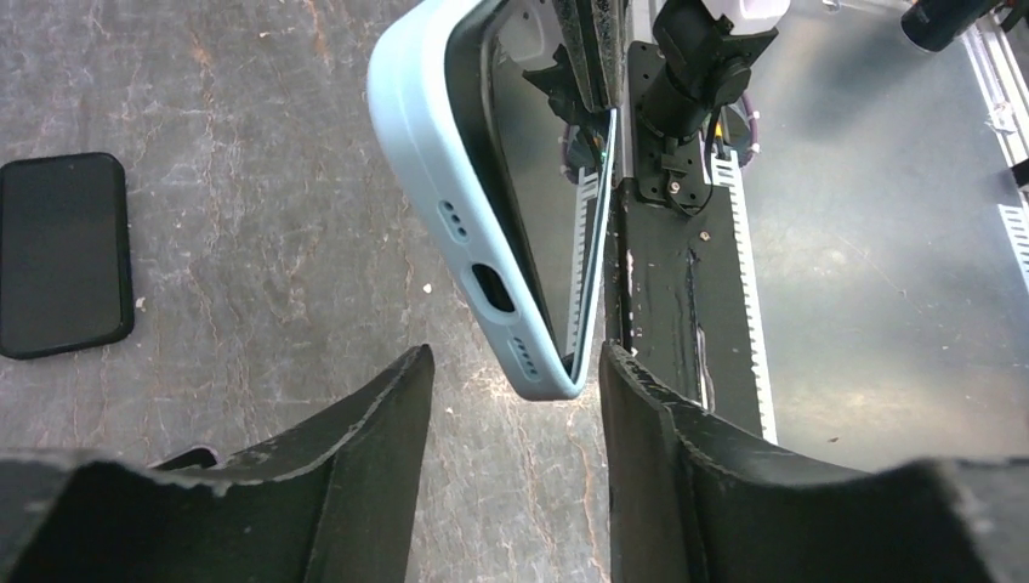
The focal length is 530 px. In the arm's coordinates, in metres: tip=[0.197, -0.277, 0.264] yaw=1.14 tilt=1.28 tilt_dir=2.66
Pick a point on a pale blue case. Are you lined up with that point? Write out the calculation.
Pale blue case: at (413, 115)
Spot straight below the gripper: (516, 358)
Gap right in the image ≈ -0.028 m
Gap up in the image ≈ 0.007 m
Image right, in the arm's axes = (cos(yaw), sin(yaw)) = (cos(1.14), sin(1.14)) = (0.418, 0.909)
Image up, in the arm's axes = (-sin(yaw), cos(yaw)) = (-0.909, 0.418)
Move = gap right × image right + gap up × image up = -0.028 × (0.418, 0.909) + 0.007 × (-0.909, 0.418) = (-0.018, -0.023) m
Target = tip + move = (0.197, -0.277) + (-0.018, -0.023) = (0.179, -0.300) m
Distance to move = √((-0.018)² + (-0.023)²) = 0.029 m
Lined up (within 0.02 m)? 0.029 ≥ 0.02, so no
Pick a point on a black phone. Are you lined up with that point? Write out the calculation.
Black phone: at (66, 276)
Spot straight below the gripper: (516, 358)
Gap right in the image ≈ -0.279 m
Gap up in the image ≈ 0.111 m
Image right, in the arm's axes = (cos(yaw), sin(yaw)) = (cos(1.14), sin(1.14)) = (0.418, 0.909)
Image up, in the arm's axes = (-sin(yaw), cos(yaw)) = (-0.909, 0.418)
Move = gap right × image right + gap up × image up = -0.279 × (0.418, 0.909) + 0.111 × (-0.909, 0.418) = (-0.218, -0.207) m
Target = tip + move = (0.197, -0.277) + (-0.218, -0.207) = (-0.021, -0.484) m
Distance to move = √((-0.218)² + (-0.207)²) = 0.301 m
Lined up (within 0.02 m)? 0.301 ≥ 0.02, so no
